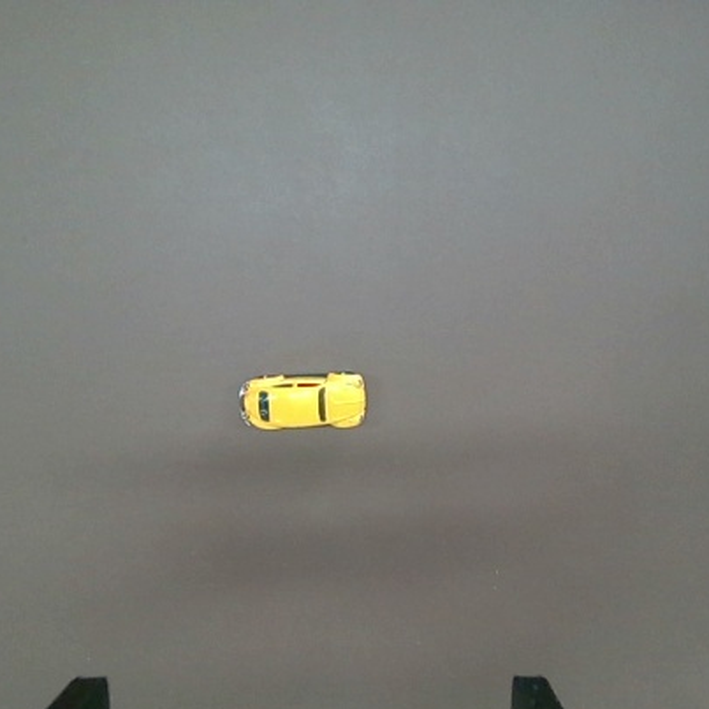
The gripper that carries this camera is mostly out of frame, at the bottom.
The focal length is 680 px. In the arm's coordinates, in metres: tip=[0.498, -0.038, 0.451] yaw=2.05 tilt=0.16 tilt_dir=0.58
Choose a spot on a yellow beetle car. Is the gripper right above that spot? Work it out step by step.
Yellow beetle car: pixel (317, 400)
Spot straight below the gripper: (335, 372)
Offset right in the picture ≈ -0.015 m
Offset up in the picture ≈ -0.018 m
Picture right, in the arm's axes = (cos(yaw), sin(yaw)) = (cos(2.05), sin(2.05)) = (-0.461, 0.887)
Picture up, in the arm's axes = (-sin(yaw), cos(yaw)) = (-0.887, -0.461)
Move = offset right × picture right + offset up × picture up = -0.015 × (-0.461, 0.887) + (-0.018) × (-0.887, -0.461) = (0.023, -0.005) m
Target = tip + move = (0.498, -0.038) + (0.023, -0.005) = (0.521, -0.043) m
Distance to move = √(0.023² + (-0.005)²) = 0.024 m
Lined up (within 0.02 m)? 0.024 ≥ 0.02, so no
